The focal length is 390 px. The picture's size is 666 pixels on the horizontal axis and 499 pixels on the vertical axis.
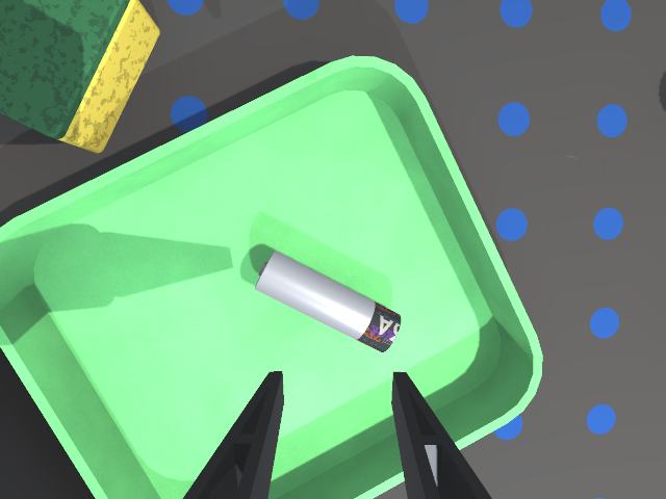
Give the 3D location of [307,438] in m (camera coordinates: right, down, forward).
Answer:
(-0.013, 0.100, 0.203)

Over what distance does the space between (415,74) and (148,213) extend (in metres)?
0.152

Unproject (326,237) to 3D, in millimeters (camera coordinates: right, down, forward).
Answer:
(-3, -6, 197)

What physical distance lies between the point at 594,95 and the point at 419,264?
0.133 m

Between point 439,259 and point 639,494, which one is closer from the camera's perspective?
point 439,259

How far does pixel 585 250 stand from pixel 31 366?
0.276 meters

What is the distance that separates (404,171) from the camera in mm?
199

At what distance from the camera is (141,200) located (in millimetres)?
188

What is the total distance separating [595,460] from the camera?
222 mm

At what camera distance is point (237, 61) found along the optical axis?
19.1 centimetres

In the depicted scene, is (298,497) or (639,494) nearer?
(298,497)

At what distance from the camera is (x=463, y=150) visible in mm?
204

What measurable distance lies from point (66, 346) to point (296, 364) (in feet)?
0.368

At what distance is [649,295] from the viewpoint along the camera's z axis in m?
0.219

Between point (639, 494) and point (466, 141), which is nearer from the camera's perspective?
point (466, 141)

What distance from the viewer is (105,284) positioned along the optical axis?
189 millimetres

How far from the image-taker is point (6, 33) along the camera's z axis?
147 mm
